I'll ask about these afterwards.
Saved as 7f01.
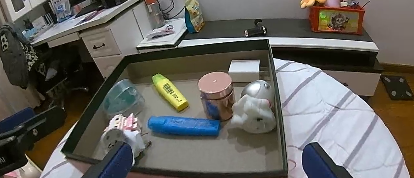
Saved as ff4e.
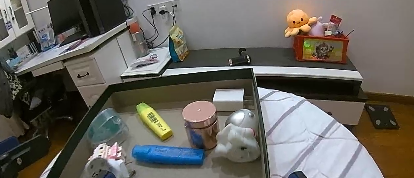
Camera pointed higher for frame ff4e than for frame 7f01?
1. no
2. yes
2
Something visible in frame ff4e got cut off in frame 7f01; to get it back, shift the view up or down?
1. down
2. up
2
